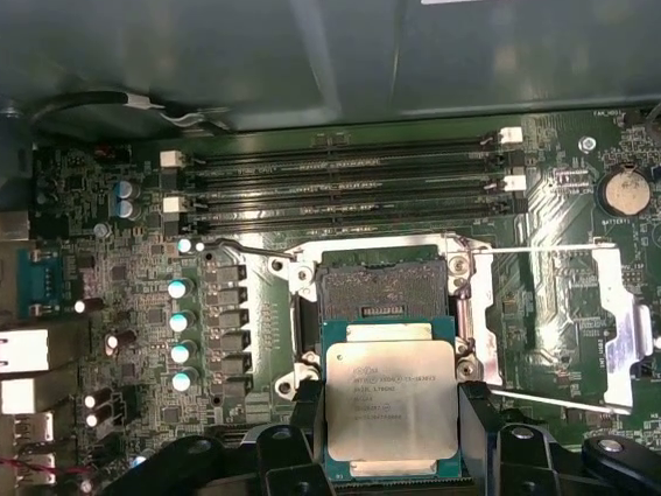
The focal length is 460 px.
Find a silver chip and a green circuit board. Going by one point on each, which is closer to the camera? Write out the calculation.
Silver chip: at (392, 399), depth ≈ 15.4 cm
Green circuit board: at (280, 189), depth ≈ 21.4 cm
Depths: 15.4 < 21.4
Closer: silver chip
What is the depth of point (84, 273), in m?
0.215
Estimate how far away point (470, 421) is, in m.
0.134
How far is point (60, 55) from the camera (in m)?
0.130
